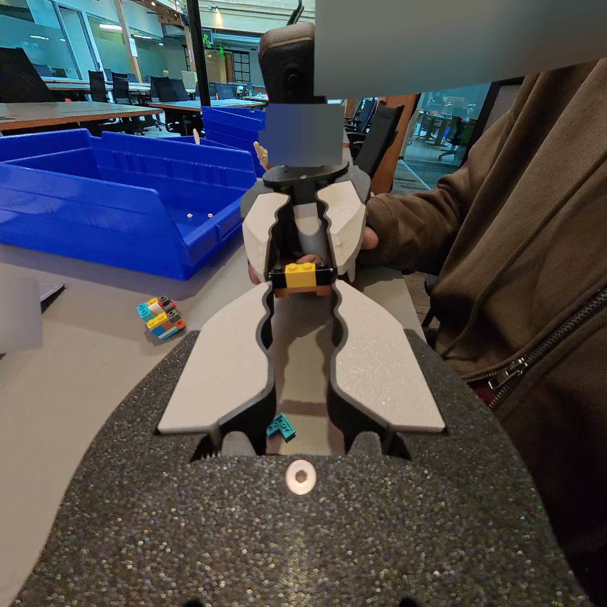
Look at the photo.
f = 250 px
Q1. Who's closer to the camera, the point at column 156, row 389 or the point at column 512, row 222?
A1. The point at column 156, row 389 sits closer.

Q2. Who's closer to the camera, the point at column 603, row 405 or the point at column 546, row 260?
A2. The point at column 603, row 405 sits closer.

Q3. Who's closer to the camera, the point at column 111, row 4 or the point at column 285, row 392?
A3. The point at column 285, row 392 sits closer.

